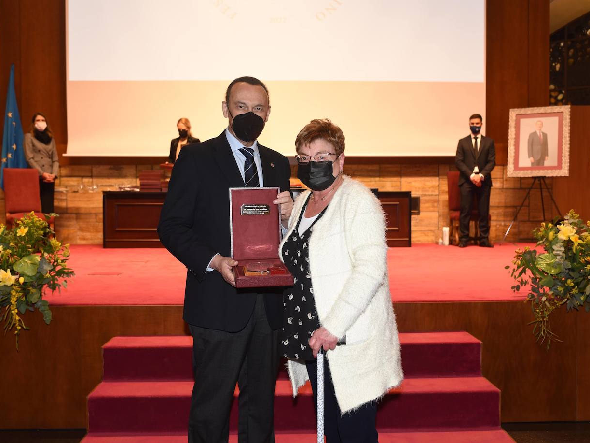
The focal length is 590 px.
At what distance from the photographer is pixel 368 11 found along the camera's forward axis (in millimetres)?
7262

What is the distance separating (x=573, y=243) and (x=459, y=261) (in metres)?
2.37

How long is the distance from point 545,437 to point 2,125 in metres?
6.93

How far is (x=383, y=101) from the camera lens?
7.42 meters

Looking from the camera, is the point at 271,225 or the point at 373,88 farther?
the point at 373,88

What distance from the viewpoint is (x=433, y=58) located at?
736 cm

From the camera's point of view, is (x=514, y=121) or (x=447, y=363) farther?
(x=514, y=121)

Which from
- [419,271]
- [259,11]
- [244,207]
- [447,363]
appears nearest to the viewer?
[244,207]

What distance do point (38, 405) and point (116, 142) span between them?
474 cm

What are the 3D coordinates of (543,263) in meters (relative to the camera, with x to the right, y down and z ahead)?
(1.32, 0.22, 3.17)

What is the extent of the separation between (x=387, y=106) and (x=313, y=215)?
585 centimetres

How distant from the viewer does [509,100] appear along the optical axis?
7.65 m

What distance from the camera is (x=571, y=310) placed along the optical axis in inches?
129

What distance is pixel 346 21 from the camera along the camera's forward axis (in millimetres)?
7260

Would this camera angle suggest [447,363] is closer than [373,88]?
Yes

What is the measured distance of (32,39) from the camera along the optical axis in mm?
7398

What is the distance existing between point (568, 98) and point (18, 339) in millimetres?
8760

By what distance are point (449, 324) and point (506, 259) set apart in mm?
2544

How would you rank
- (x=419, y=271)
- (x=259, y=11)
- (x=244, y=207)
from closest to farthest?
(x=244, y=207), (x=419, y=271), (x=259, y=11)

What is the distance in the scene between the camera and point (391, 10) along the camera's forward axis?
7296 mm

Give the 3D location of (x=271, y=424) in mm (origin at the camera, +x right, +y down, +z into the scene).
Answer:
(-80, 702, 2056)

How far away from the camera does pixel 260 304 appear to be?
197 centimetres

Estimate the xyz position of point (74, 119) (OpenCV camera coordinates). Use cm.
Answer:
(-275, -127, 738)
